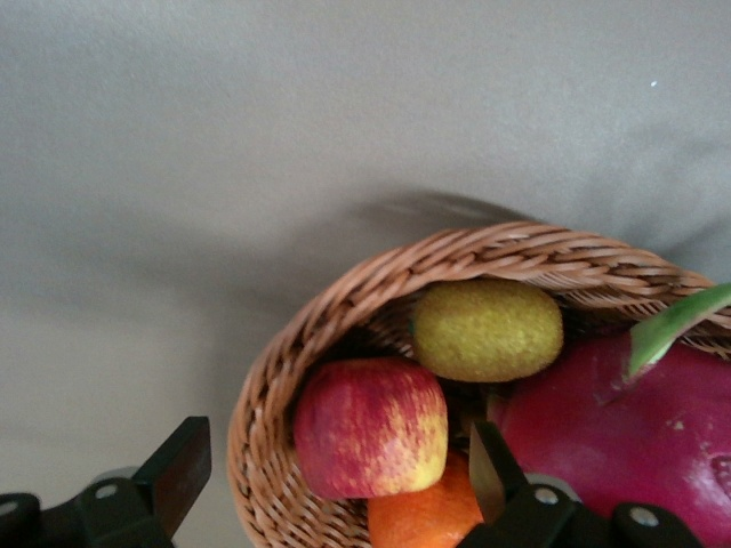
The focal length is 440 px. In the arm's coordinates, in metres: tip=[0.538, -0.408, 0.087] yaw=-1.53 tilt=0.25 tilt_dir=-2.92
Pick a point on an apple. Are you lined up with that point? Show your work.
Apple: at (369, 425)
Spot straight below the gripper: (341, 416)
Offset right in the picture ≈ 0.011 m
Offset up in the picture ≈ -0.002 m
Picture right, in the arm's axes = (cos(yaw), sin(yaw)) = (cos(-1.53), sin(-1.53)) = (0.041, -0.999)
Picture up, in the arm's axes = (-sin(yaw), cos(yaw)) = (0.999, 0.041)
Move = offset right × picture right + offset up × picture up = 0.011 × (0.041, -0.999) + (-0.002) × (0.999, 0.041) = (-0.002, -0.011) m
New position = tip + move = (0.538, -0.408) + (-0.002, -0.011) = (0.536, -0.419) m
Length of the move = √((-0.002)² + (-0.011)²) = 0.011 m
Lined up (within 0.02 m)? 0.011 < 0.02, so yes
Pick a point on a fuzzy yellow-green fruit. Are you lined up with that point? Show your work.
Fuzzy yellow-green fruit: at (486, 330)
Spot straight below the gripper: (341, 416)
Offset right in the picture ≈ 0.059 m
Offset up in the picture ≈ 0.033 m
Picture right, in the arm's axes = (cos(yaw), sin(yaw)) = (cos(-1.53), sin(-1.53)) = (0.041, -0.999)
Picture up, in the arm's axes = (-sin(yaw), cos(yaw)) = (0.999, 0.041)
Move = offset right × picture right + offset up × picture up = 0.059 × (0.041, -0.999) + 0.033 × (0.999, 0.041) = (0.035, -0.058) m
New position = tip + move = (0.538, -0.408) + (0.035, -0.058) = (0.573, -0.466) m
Length of the move = √(0.035² + (-0.058)²) = 0.068 m
Lined up (within 0.02 m)? 0.068 ≥ 0.02, so no
